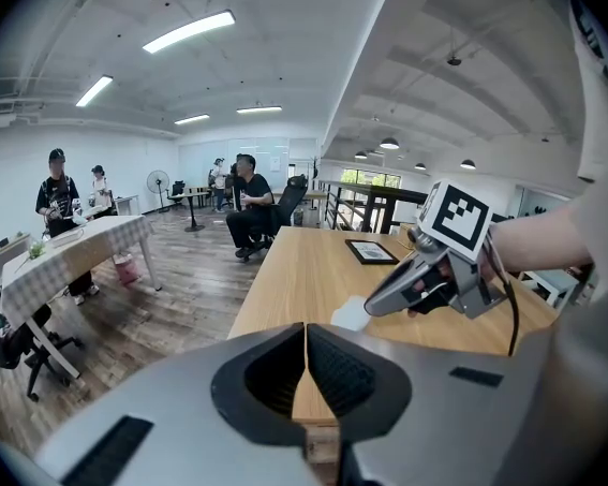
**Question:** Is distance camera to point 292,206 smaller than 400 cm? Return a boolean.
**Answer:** true

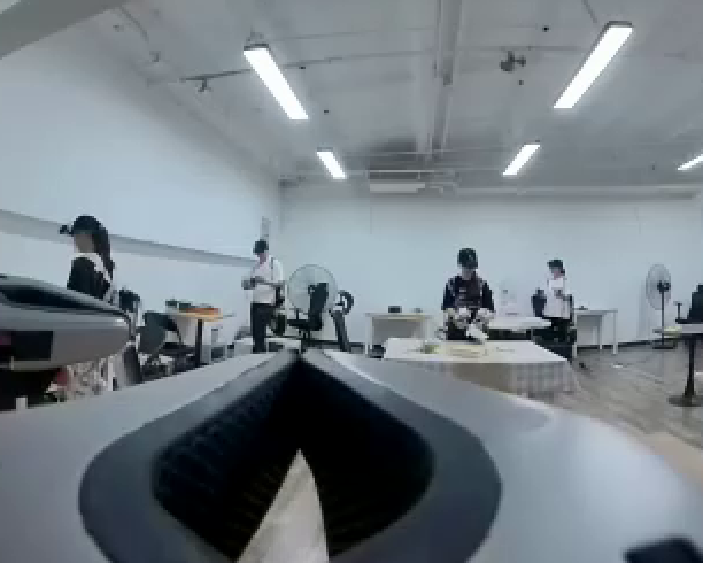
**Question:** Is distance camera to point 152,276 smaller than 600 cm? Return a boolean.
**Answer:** true

